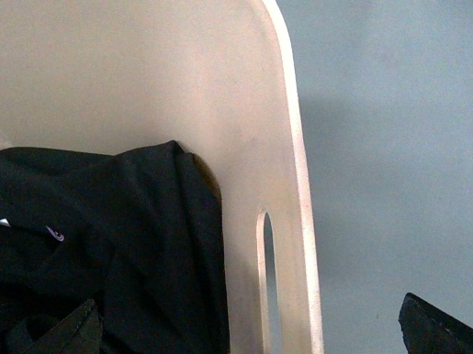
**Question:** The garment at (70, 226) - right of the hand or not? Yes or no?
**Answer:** No

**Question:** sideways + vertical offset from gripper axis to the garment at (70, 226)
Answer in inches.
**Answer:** 4.4in left, then 2.6in down

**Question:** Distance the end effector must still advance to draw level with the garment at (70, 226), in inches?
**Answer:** ~6.0in

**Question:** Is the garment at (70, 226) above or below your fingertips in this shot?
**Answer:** Above

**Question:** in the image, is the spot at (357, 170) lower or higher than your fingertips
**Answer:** Higher

